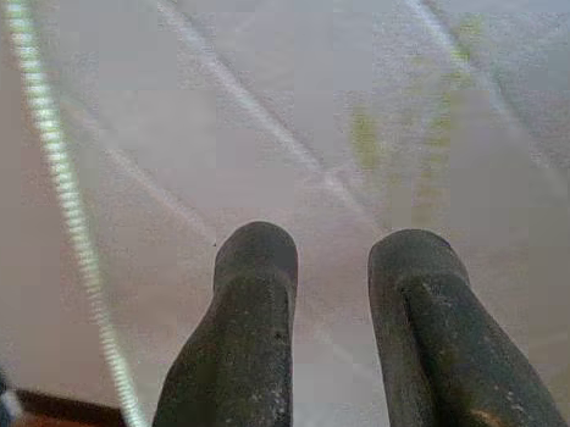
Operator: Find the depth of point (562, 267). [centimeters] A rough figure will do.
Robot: Close to 31 cm.
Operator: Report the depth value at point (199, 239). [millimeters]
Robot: Around 353 mm.
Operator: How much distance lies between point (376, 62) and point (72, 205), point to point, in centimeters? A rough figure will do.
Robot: The distance is about 23 cm.
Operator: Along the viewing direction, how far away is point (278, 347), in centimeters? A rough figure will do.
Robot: I'd estimate 7 cm.
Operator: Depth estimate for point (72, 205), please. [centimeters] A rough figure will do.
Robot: Maybe 36 cm.
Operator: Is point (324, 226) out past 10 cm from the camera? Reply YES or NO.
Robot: YES
